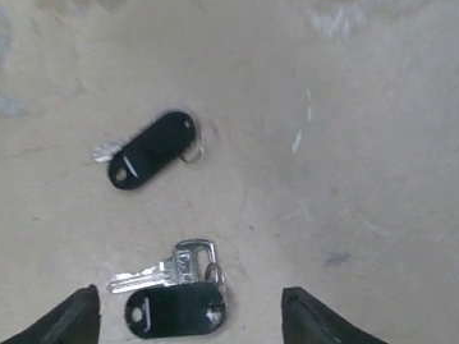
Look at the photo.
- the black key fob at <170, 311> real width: 2.1 centimetres
